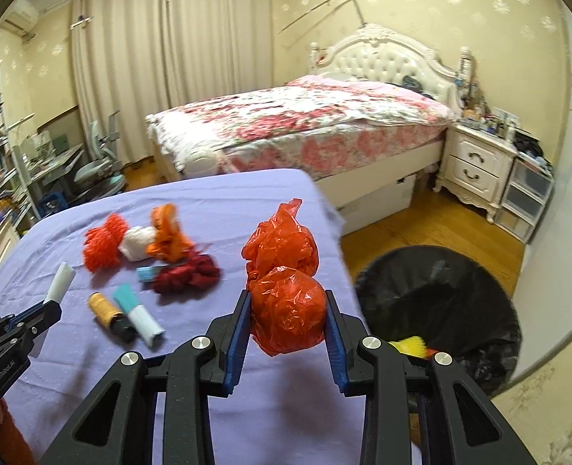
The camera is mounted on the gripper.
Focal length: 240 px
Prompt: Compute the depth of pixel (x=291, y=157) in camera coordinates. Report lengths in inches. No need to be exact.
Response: It's about 29 in away.

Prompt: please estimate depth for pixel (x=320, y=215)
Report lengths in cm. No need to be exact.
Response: 30 cm, roughly.

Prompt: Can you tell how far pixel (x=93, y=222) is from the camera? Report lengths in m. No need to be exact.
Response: The depth is 0.34 m.

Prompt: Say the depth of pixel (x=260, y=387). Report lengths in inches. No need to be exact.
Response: Roughly 6 in.

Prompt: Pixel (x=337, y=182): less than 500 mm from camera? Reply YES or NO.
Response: NO

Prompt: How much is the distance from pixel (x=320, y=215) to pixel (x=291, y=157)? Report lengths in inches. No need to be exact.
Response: They're about 19 in apart.

